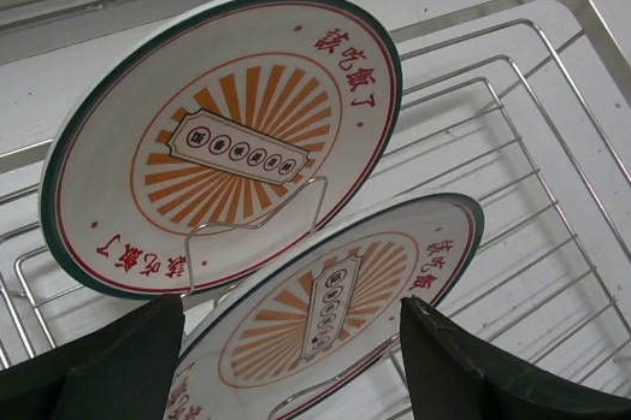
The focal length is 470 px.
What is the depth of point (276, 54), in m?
0.179
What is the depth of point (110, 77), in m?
0.151
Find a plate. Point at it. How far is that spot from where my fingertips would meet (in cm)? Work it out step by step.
Where the fingertips would meet: pixel (289, 308), depth ≈ 14.9 cm
Plate: pixel (265, 90), depth ≈ 19.2 cm
Ahead = object depth - fingertip depth = 19.2 - 14.9 = 4.3 cm
Right of the fingertips ≈ -1.1 cm
Down from the fingertips ≈ -8.4 cm
Straight-line distance = sqrt(ahead^2 + right^2 + down^2) = sqrt(4.3^2 + (-1.1)^2 + (-8.4)^2) = 9.5 cm
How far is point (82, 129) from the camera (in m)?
0.160
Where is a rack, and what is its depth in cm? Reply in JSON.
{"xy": [576, 273], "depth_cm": 39.6}
